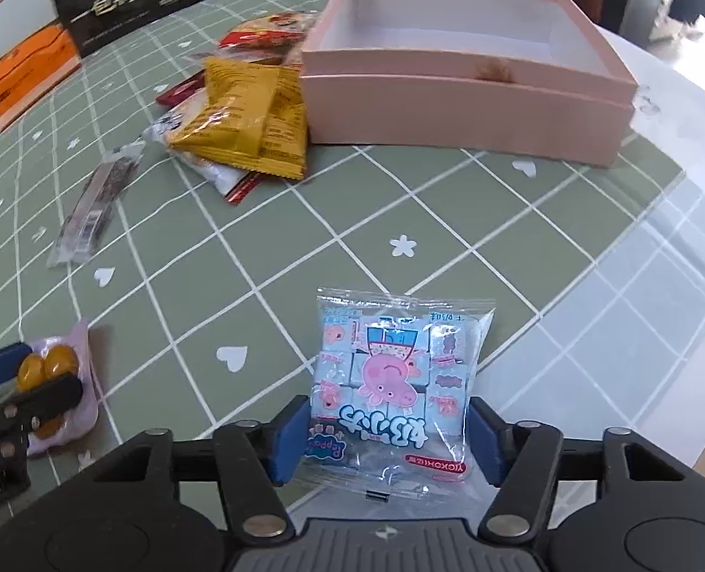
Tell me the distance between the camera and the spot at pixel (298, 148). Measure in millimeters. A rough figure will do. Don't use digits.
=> two hundred twenty-eight millimetres
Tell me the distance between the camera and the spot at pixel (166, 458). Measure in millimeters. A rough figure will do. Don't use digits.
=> seventy-six millimetres
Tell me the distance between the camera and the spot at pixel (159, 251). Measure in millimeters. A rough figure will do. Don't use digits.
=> two hundred twenty-one millimetres
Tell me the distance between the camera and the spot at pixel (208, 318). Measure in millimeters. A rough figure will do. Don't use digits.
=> one hundred ninety-five millimetres
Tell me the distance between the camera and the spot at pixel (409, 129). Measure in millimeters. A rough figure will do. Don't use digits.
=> two hundred thirty-six millimetres
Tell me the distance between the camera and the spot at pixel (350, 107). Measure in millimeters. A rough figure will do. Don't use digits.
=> two hundred twenty-seven millimetres
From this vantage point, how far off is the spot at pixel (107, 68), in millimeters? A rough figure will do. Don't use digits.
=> three hundred ninety-two millimetres
